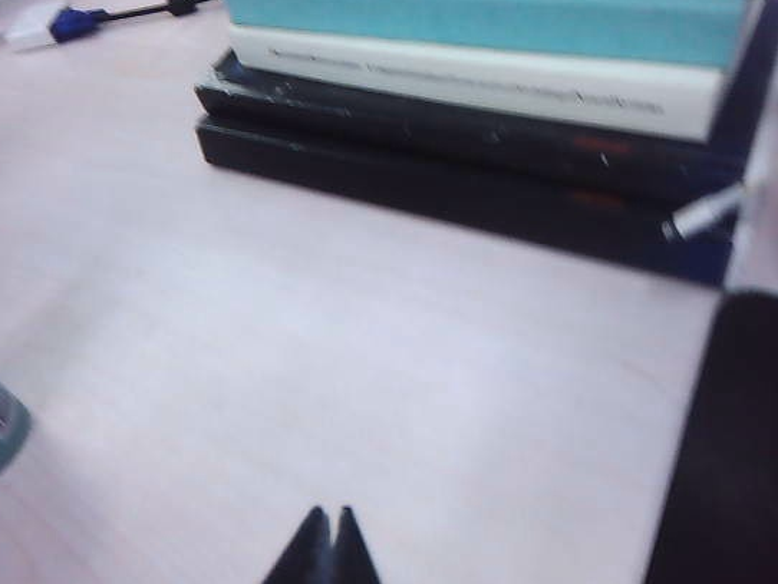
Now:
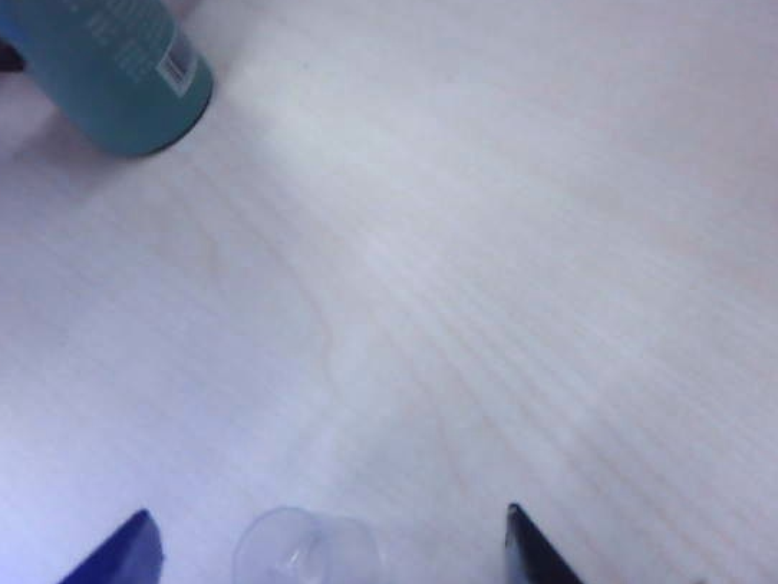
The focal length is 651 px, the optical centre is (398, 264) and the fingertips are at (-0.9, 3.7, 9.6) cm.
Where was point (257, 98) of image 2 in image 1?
[70, 432]
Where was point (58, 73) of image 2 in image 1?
out of view
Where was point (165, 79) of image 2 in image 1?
out of view
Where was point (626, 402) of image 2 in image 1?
out of view
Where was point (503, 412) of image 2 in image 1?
out of view
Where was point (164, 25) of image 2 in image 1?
out of view
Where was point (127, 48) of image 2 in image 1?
out of view
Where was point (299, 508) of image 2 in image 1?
out of view
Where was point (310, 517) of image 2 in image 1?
out of view
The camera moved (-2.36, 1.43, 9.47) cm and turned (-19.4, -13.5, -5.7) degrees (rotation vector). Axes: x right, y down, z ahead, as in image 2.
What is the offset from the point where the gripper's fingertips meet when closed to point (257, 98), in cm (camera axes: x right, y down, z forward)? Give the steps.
In image 1: (70, 432)
Lens distortion: small
With the camera's turn undone = (70, 432) rotated by (19.4, 13.5, 5.7) degrees = (247, 180)
Disparity in y = 180 - 98 = 82 px
Pixels from centre = 180 - 264 = -84 px
Depth = (focal length * move down - pixels from centre * move ahead) / disparity = (651 * 1.43 - (-84) * 9.47) / 82 = (930.93 - (-795.48)) / 82 = 1726.41 / 82 = 21.1 cm
Right of the camera = (x - centre x) * depth / focal length = (257 - 398) * 21.1 / 651 = -4.6 cm
Down from the camera = (y - centre y) * depth / focal length = (98 - 264) * 21.1 / 651 = -5.4 cm
Offset = (right, down, depth) - fingertips = (-4.6, -5.4, 21.1) - (-0.9, 3.7, 9.6) = (-3.7, -9.1, 11.5) cm
Would the fingertips close on that exact spot? no
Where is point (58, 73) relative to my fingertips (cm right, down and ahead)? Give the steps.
In image 1: out of view, so can't triangulate
Estimated depth ≈ 17.6 cm
Right of the camera = (x - centre x) * depth / focal length = (58 - 398) * 17.6 / 651 = -9.2 cm
Down from the camera = (y - centre y) * depth / focal length = (73 - 264) * 17.6 / 651 = -5.2 cm
Offset = (right, down, depth) - fingertips = (-9.2, -5.2, 17.6) - (-0.9, 3.7, 9.6) = (-8.3, -8.9, 8.0) cm
Would the fingertips close on that exact spot? no
